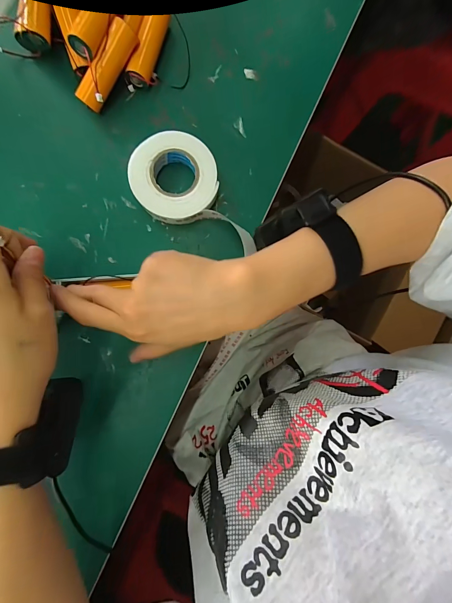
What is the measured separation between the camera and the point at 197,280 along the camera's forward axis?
0.193 meters

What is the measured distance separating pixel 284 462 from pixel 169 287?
0.491 ft

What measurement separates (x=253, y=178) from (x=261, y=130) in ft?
0.160

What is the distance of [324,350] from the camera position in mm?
405

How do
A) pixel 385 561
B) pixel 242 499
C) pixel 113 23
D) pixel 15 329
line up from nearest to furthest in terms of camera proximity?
pixel 385 561 < pixel 15 329 < pixel 242 499 < pixel 113 23

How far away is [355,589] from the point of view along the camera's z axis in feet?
0.470

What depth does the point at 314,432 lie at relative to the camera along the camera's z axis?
7.72 inches

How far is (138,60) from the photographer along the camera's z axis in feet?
0.856

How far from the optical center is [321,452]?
0.190 m

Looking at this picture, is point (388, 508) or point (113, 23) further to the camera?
point (113, 23)

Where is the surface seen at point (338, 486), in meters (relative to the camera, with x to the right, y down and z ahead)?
(0.068, 0.112, 0.178)

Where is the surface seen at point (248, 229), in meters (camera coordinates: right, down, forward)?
(0.022, -0.069, 0.282)

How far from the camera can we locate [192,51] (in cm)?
28.2

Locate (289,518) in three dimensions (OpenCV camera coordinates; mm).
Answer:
(40, 137, 185)

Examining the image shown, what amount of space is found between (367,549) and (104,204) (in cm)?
31.3

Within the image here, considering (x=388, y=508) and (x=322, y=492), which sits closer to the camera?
(x=388, y=508)

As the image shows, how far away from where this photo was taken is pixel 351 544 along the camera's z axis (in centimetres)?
15.6

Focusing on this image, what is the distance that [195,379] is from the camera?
0.465 meters

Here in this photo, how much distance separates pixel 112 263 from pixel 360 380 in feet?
0.772

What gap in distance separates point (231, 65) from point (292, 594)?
413mm

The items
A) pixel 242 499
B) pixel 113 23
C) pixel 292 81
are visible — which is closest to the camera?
pixel 242 499

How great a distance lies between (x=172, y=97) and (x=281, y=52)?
0.117m

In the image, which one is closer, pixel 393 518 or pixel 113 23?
pixel 393 518
